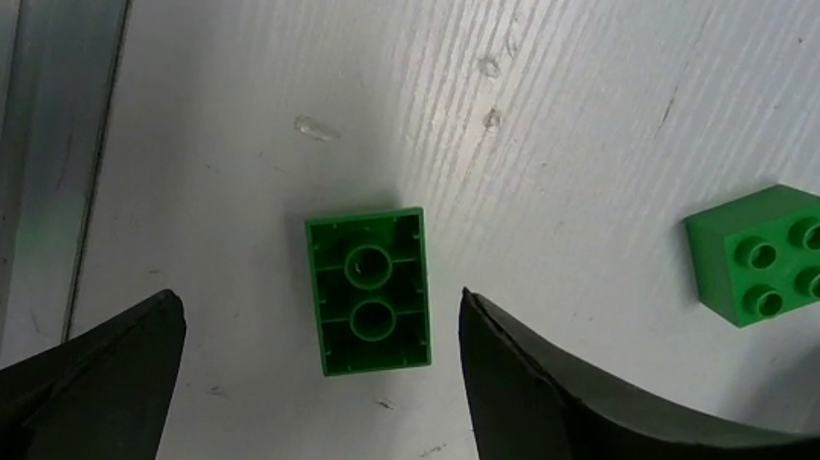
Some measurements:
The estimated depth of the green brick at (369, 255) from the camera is 16.9 centimeters.
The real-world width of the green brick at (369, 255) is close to 3.1 centimeters.
